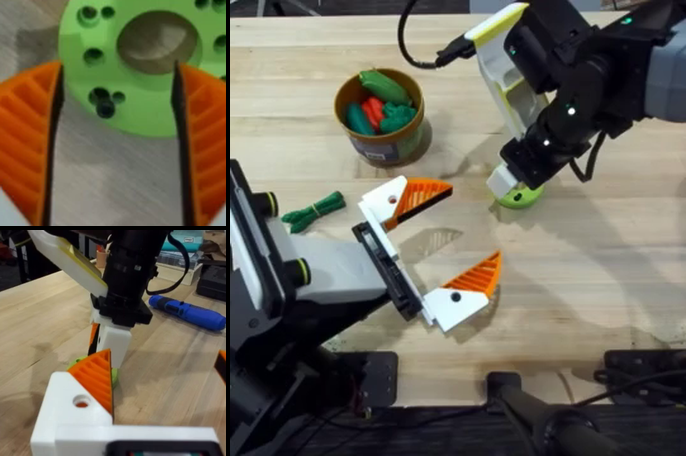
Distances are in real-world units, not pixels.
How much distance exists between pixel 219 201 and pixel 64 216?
0.580 feet

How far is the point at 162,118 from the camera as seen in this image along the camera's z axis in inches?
9.52

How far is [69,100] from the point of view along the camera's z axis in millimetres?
258

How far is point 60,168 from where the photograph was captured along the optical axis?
0.909 ft

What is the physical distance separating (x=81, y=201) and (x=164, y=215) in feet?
0.156

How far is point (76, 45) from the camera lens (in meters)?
0.225

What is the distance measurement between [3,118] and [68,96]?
10.6cm

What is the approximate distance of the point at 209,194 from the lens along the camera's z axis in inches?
5.09

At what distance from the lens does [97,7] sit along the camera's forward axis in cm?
21.7

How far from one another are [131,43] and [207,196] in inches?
4.98

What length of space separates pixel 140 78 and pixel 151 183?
6.9cm

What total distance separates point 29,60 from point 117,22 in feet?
0.174

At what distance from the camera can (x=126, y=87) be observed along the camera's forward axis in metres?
0.236

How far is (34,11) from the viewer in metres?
0.237

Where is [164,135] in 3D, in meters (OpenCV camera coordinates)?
(0.025, 0.010, 0.245)

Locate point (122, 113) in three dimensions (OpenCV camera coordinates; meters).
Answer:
(0.005, 0.000, 0.242)

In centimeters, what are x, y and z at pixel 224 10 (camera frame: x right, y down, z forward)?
(4.9, -4.5, 22.0)

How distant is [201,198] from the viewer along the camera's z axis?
5.08 inches
